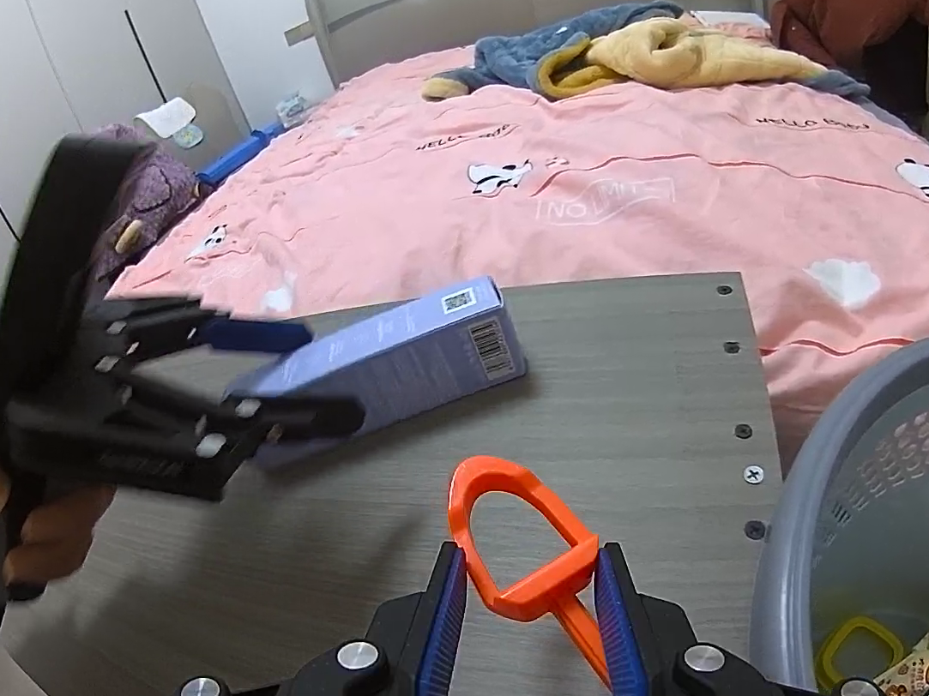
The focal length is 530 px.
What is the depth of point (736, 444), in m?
0.204
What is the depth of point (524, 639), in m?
0.173
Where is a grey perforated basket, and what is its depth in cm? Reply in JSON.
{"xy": [918, 507], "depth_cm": 24.0}
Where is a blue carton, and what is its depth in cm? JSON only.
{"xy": [427, 352], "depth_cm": 23.3}
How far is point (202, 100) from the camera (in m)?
1.615
